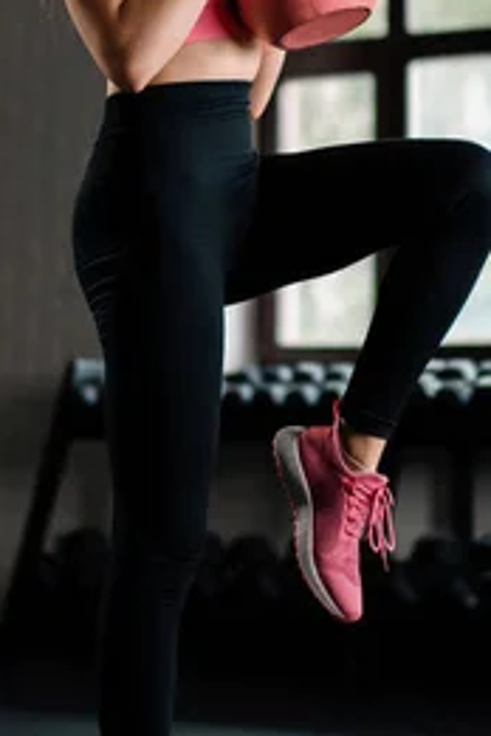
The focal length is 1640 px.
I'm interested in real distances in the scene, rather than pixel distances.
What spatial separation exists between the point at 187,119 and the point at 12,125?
399 centimetres

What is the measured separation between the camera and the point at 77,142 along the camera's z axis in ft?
18.2

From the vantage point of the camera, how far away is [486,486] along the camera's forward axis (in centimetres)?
493

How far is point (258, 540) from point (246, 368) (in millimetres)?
828

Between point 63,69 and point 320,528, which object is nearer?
point 320,528

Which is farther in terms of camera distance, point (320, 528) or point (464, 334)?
point (464, 334)

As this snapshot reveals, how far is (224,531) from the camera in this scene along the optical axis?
5.29 m

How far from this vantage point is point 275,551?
201 inches

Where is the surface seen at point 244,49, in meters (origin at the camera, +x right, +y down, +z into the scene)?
(0.00, -0.36, 1.83)

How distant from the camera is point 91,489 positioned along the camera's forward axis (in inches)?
216

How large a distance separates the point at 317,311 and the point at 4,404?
1109mm

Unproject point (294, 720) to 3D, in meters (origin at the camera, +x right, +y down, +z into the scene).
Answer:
(0.12, 0.81, 3.88)

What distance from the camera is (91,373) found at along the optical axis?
4998 millimetres

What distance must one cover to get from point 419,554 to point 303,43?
278 centimetres

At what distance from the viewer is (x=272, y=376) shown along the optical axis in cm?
492

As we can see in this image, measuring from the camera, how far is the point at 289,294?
18.8 feet

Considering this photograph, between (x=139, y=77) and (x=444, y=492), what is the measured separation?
11.3 ft

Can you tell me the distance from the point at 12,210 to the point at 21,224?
6 centimetres

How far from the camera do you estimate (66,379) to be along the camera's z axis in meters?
5.04

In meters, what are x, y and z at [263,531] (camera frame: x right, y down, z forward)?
(0.06, 0.51, 5.28)
